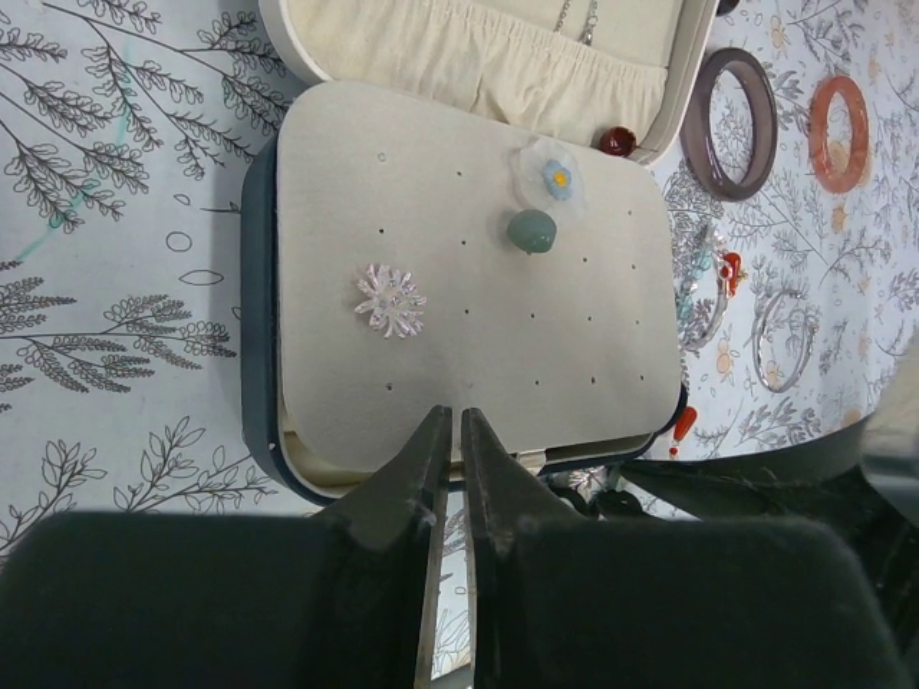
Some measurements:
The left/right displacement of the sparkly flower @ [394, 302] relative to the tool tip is 0.6 inches to the left.
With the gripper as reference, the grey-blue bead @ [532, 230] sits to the right.
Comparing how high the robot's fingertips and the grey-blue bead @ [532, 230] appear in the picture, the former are lower.
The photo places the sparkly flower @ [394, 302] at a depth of 6.0 inches.
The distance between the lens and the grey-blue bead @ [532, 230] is 6.6 inches.
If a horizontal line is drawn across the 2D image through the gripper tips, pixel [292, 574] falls below it.
